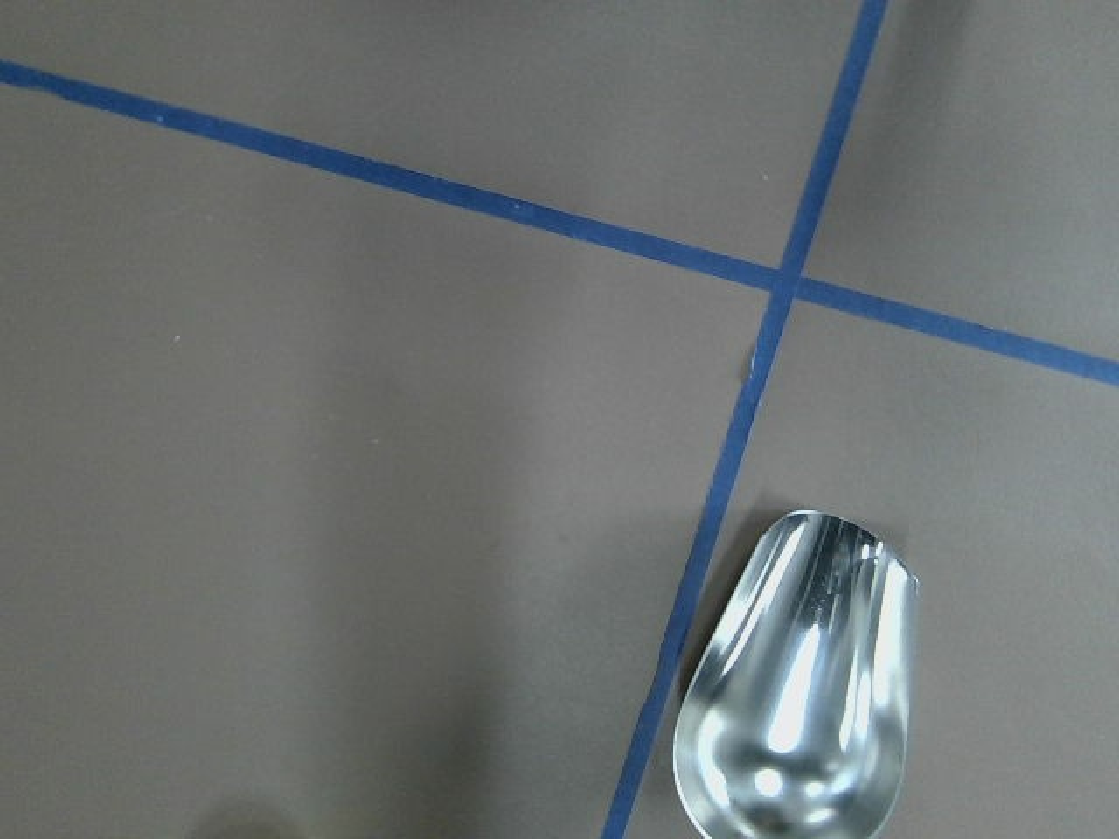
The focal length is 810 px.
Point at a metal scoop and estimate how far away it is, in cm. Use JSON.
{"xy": [794, 715], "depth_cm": 35.1}
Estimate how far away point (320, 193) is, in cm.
36.1
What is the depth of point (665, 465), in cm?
36.8
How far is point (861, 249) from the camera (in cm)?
35.3
